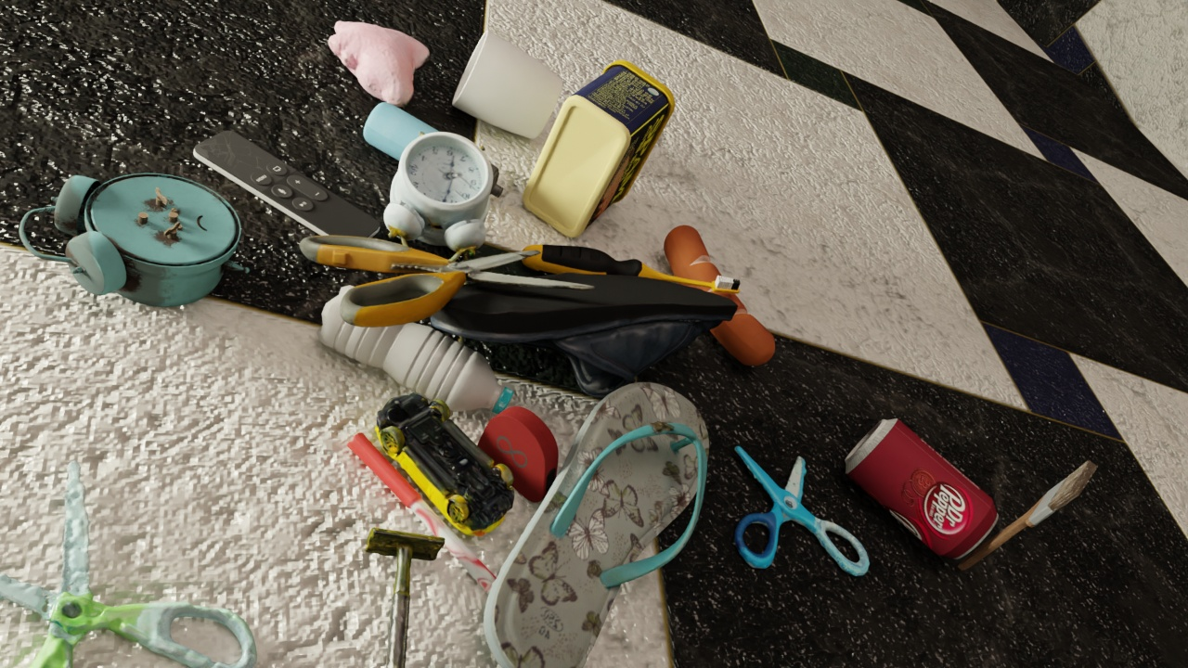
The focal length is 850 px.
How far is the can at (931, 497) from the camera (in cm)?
70.2
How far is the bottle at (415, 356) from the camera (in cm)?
57.9
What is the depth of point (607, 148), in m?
0.75
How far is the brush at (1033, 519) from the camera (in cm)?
65.5
